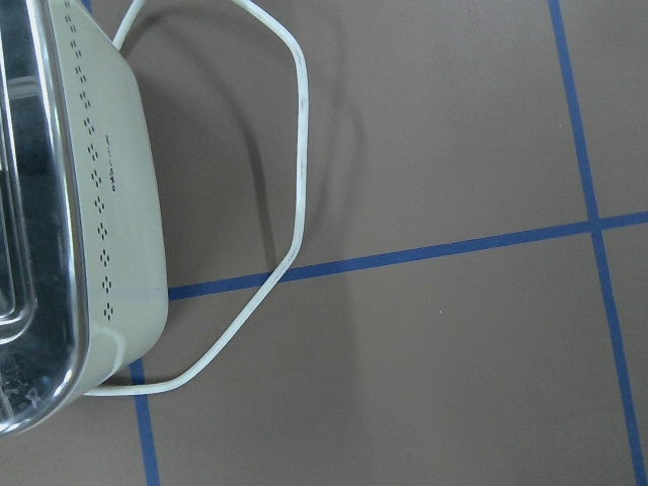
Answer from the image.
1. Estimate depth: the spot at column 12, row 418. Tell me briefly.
From the lens, the spot at column 12, row 418 is about 19.4 cm away.
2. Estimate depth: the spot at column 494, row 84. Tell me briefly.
From the lens, the spot at column 494, row 84 is about 40.8 cm away.
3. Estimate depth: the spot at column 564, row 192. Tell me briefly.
From the lens, the spot at column 564, row 192 is about 40.9 cm away.
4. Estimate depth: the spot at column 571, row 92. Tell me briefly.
From the lens, the spot at column 571, row 92 is about 41.4 cm away.
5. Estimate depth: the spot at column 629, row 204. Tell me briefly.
From the lens, the spot at column 629, row 204 is about 41.4 cm away.
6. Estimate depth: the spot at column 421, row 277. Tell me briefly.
From the lens, the spot at column 421, row 277 is about 39.5 cm away.
